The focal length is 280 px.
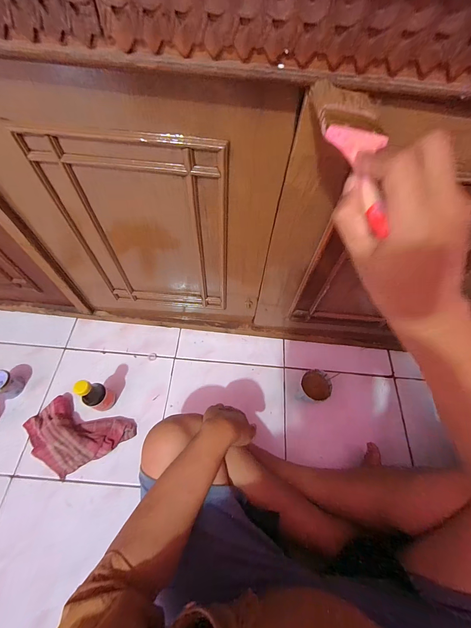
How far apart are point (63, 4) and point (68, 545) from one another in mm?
909

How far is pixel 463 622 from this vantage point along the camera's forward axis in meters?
0.381

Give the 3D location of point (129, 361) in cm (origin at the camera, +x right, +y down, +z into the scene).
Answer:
(-29.5, 13.1, 76.5)

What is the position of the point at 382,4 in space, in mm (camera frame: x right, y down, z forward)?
(119, -250, 222)

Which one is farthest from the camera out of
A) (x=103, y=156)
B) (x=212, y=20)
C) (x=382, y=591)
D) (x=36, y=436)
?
(x=36, y=436)

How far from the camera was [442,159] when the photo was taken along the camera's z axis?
176 millimetres

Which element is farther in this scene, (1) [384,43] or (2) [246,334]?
(2) [246,334]

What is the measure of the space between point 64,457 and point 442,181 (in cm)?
81.0

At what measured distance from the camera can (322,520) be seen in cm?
49.7

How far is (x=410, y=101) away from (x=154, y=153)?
0.306m

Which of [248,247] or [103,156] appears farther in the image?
[248,247]

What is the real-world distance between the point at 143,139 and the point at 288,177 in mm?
199

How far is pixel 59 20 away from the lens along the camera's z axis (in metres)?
0.250

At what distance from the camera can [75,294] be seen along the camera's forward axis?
69.3cm

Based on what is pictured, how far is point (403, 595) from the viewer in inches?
16.48

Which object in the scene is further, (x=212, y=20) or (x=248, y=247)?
(x=248, y=247)

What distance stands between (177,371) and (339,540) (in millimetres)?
495

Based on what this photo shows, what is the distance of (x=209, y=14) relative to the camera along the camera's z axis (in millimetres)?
238

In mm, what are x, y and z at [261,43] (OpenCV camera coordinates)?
(23, -246, 250)

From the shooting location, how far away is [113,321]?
2.656ft

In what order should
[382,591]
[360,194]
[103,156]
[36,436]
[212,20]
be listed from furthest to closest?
[36,436]
[382,591]
[103,156]
[212,20]
[360,194]

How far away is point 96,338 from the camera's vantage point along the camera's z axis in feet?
2.610

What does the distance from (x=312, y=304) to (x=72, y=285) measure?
1.905 ft
